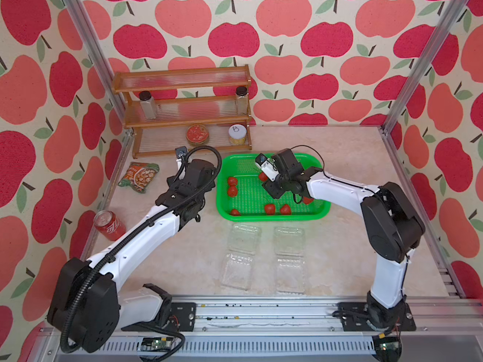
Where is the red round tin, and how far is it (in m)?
(196, 135), 1.140 m
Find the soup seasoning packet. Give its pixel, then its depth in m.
(139, 176), 1.042 m
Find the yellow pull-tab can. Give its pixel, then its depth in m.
(238, 133), 1.125 m
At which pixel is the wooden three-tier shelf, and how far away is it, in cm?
(186, 110), 118.4 cm
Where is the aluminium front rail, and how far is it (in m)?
(269, 329), 0.743 m
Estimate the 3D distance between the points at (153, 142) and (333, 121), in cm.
82.3
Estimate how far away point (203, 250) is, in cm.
87.6
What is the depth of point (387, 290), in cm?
61.1
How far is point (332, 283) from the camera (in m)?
0.82
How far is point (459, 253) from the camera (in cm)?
85.3
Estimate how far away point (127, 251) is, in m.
0.47
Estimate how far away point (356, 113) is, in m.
1.22
